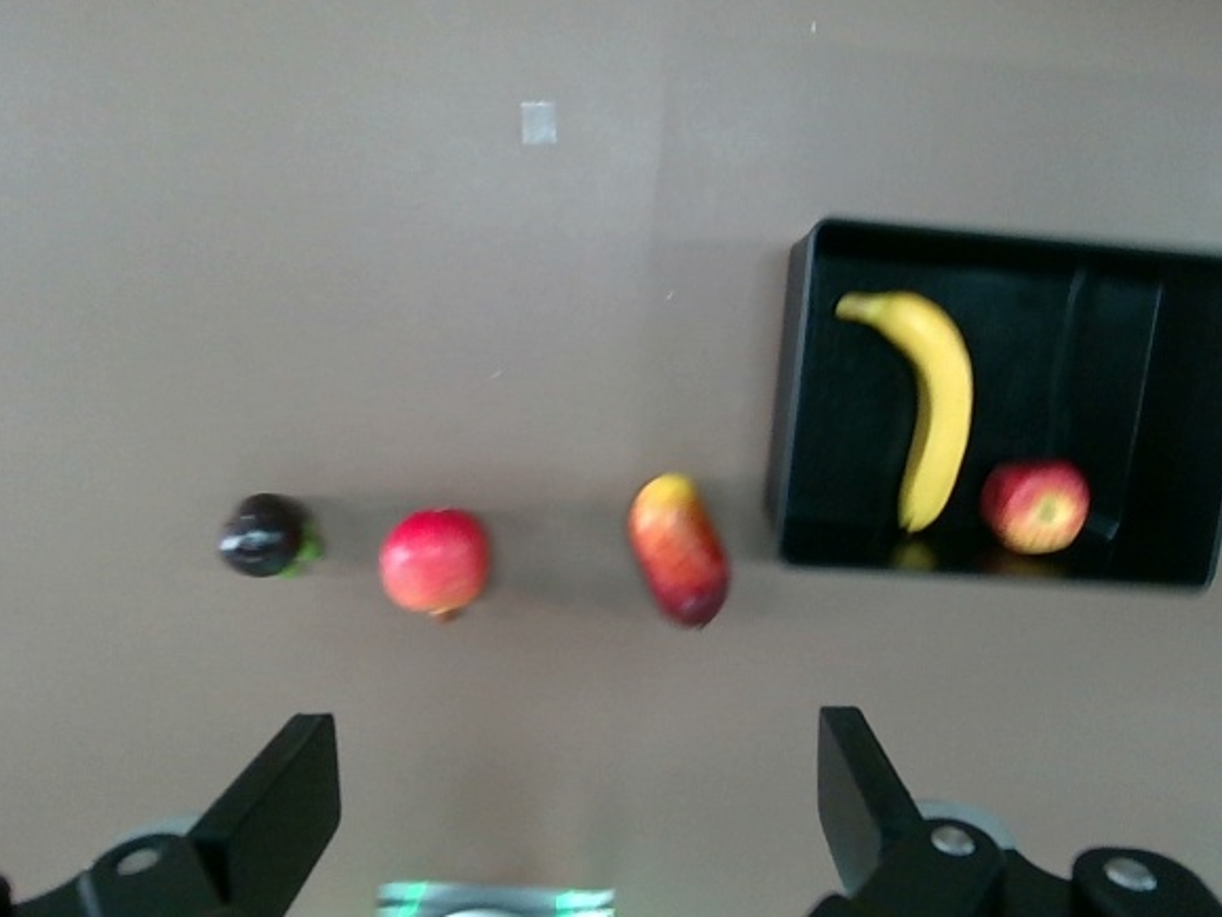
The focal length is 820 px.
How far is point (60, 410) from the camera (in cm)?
62.3
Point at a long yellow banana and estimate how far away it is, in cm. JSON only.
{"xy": [915, 325], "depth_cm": 60.5}
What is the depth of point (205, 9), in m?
0.580
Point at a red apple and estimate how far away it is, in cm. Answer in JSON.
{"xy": [1037, 500], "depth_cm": 60.6}
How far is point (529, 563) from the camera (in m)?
0.660
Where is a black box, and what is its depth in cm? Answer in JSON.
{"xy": [1113, 353], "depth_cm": 65.1}
